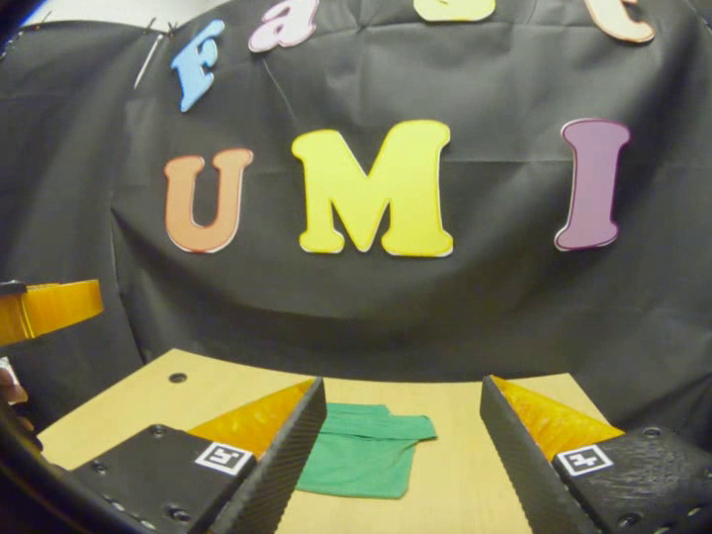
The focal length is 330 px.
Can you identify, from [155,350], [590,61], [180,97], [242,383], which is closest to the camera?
[590,61]

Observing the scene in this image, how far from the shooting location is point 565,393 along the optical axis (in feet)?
1.789

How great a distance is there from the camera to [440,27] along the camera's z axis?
1.648 feet

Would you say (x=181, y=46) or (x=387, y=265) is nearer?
(x=387, y=265)

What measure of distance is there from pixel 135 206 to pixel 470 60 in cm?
103.1

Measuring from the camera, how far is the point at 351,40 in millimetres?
577

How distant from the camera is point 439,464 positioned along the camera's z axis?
0.425 metres

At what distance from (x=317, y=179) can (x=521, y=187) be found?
0.431m

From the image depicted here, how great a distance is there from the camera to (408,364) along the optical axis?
72.5cm

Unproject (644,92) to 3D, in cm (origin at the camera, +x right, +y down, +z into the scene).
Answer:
(59.2, -41.6, 35.1)

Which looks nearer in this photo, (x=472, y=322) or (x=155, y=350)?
(x=472, y=322)

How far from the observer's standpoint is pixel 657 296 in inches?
18.21

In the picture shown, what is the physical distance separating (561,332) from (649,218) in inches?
14.12

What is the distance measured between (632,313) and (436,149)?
60.9 centimetres

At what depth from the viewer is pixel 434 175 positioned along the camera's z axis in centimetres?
59.2

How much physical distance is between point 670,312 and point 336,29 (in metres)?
1.124

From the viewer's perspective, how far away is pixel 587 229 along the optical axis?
506mm

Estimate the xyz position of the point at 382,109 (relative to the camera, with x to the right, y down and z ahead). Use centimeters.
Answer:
(4.5, -37.7, 59.6)

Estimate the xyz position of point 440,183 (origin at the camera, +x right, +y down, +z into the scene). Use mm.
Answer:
(164, -187, 591)

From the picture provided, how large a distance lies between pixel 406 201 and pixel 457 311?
28.6 cm

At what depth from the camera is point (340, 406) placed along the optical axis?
0.607 metres

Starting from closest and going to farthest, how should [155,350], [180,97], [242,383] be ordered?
[242,383] → [180,97] → [155,350]

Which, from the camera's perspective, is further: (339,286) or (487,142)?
(339,286)
